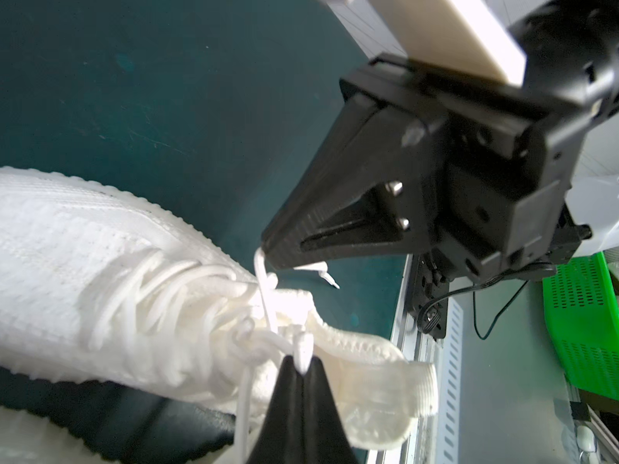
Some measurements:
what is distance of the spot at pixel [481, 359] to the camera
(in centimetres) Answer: Approximately 37.7 centimetres
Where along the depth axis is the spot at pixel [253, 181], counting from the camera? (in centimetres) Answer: Approximately 23.1 centimetres
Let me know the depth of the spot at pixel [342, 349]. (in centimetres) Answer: Approximately 13.3 centimetres
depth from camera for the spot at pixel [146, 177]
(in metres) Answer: Approximately 0.177 metres
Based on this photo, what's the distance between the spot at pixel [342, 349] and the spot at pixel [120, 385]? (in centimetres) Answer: Approximately 12.1 centimetres
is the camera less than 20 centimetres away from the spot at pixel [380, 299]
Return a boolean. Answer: False
